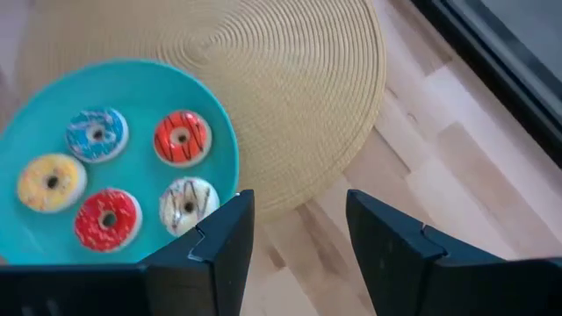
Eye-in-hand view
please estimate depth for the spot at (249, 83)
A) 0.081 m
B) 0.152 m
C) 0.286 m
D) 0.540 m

C

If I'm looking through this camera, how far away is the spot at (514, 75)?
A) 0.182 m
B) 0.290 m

B

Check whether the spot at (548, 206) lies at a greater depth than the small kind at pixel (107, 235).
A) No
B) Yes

B

